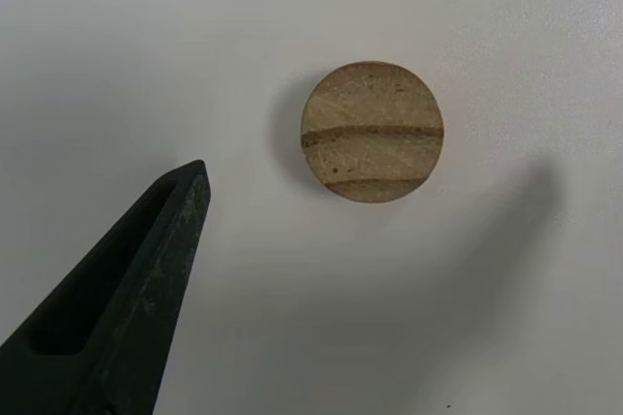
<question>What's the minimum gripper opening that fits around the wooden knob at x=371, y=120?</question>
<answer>32 mm.</answer>
